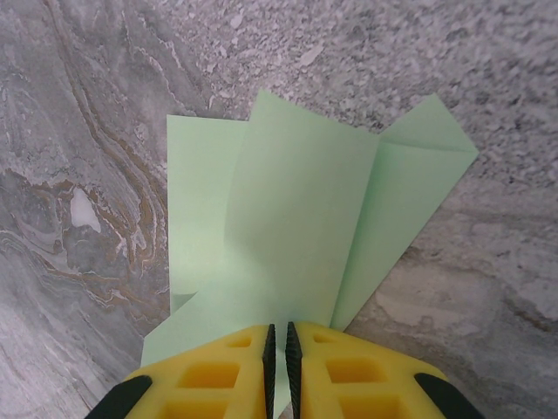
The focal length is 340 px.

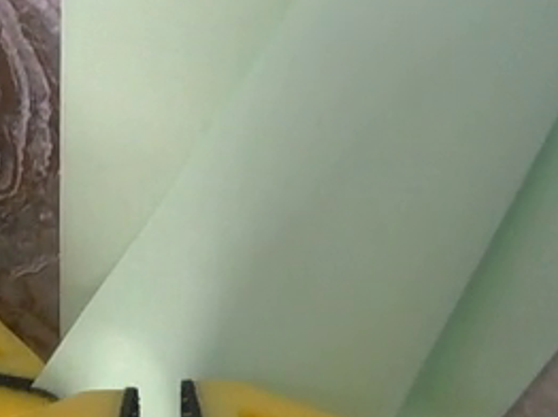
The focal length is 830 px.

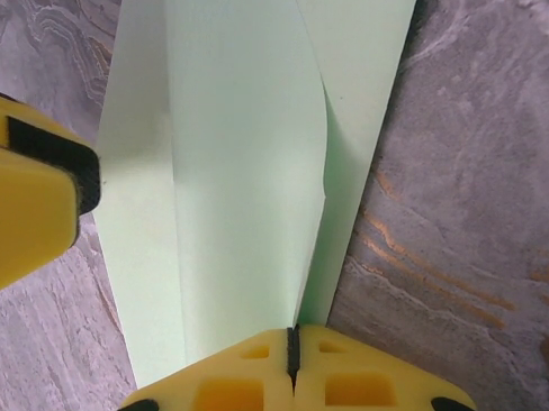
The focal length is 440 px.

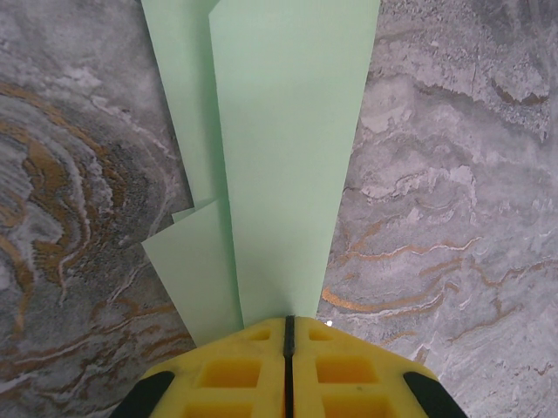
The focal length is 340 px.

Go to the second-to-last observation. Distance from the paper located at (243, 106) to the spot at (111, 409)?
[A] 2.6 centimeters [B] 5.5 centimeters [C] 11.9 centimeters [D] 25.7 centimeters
C
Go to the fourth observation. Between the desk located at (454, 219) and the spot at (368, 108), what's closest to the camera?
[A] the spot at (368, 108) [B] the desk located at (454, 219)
A
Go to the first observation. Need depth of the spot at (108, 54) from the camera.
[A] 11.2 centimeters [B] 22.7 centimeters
A
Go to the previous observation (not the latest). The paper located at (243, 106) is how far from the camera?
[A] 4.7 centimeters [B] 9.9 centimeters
B
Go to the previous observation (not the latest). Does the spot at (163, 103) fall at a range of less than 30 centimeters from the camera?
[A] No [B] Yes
B
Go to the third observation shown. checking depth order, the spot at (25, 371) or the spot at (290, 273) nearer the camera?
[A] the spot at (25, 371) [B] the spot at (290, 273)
B
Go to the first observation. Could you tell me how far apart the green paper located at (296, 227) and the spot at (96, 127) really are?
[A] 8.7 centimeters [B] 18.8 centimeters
A
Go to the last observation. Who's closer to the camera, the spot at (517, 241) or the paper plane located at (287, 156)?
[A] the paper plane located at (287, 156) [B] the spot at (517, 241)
A
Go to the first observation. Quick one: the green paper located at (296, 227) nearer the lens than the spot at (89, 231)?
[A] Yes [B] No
A
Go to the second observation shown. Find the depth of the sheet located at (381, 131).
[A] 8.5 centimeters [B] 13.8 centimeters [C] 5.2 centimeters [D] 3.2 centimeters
A
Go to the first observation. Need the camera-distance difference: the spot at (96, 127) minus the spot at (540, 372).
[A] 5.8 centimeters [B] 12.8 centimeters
A
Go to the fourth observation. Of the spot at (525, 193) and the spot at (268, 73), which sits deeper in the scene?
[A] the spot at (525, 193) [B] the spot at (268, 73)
A
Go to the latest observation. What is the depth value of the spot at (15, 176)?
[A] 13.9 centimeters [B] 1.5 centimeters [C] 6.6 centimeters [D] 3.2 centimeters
C
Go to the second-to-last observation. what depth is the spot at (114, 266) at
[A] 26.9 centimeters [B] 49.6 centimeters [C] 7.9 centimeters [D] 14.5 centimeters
D
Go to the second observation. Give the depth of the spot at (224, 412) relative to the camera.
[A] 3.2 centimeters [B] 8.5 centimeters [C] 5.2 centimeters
B
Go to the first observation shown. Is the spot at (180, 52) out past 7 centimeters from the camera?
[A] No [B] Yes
B
